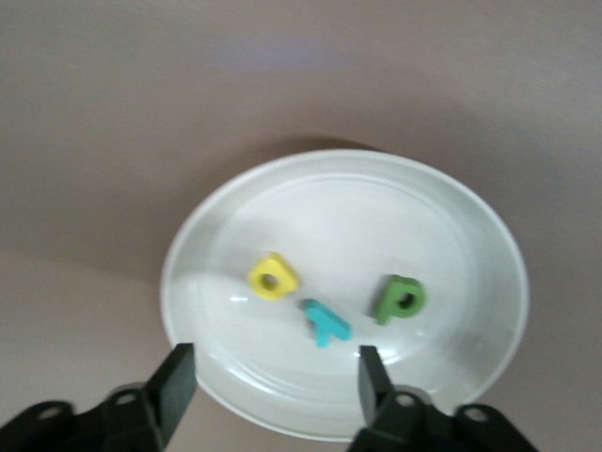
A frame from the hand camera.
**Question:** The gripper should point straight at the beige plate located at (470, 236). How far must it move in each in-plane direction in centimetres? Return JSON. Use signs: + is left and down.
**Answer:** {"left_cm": -10, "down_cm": -5}

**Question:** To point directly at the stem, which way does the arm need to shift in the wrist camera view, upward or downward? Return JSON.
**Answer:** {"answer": "up"}

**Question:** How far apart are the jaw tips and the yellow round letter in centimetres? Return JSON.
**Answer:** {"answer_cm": 6}

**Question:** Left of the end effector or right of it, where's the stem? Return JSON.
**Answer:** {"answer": "right"}

